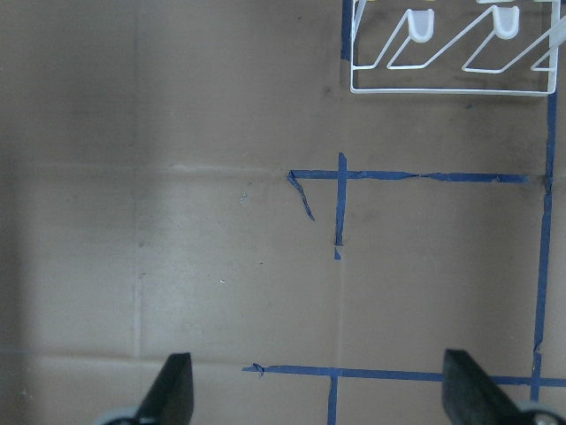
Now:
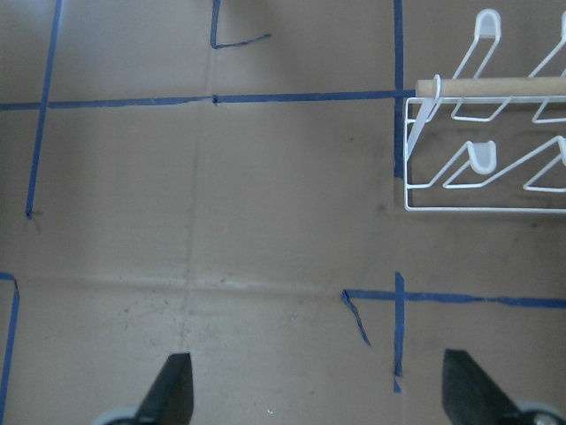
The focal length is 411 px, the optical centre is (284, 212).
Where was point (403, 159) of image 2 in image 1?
[350, 40]
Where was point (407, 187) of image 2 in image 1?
[352, 68]
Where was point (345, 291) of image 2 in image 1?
[291, 172]
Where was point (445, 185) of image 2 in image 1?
[389, 66]
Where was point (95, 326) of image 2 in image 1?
[45, 213]
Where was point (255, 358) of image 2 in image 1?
[207, 236]
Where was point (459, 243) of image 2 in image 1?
[399, 124]
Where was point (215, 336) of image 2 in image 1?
[167, 218]
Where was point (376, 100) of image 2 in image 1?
out of view
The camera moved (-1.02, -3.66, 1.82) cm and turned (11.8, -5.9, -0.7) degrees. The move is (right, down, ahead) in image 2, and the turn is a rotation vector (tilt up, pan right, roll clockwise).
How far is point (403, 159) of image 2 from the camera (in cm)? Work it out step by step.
In image 1: (350, 40)
Lens distortion: small
Corrected for the turn = (350, 40) rotated by (-11.8, 5.9, 0.7) degrees = (390, 131)
Shift in y = 131 − 159 = -28 px
Pixels from centre = 131 − 212 = -81 px
Depth = (focal length × move down − pixels from centre × move ahead) ÷ shift = (411 × (-3.66) − (-81) × 1.82) ÷ (-28) = (-1504.26 − (-147.42)) ÷ (-28) = -1356.84 ÷ (-28) = 48.5 cm
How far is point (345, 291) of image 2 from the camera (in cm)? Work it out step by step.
In image 1: (291, 172)
Lens distortion: small
Corrected for the turn = (291, 172) rotated by (-11.8, 5.9, 0.7) degrees = (334, 257)
Shift in y = 257 − 291 = -34 px
Pixels from centre = 257 − 212 = 45 px
Depth = (focal length × move down − pixels from centre × move ahead) ÷ shift = (411 × (-3.66) − 45 × 1.82) ÷ (-34) = (-1504.26 − 81.9) ÷ (-34) = -1586.16 ÷ (-34) = 46.7 cm
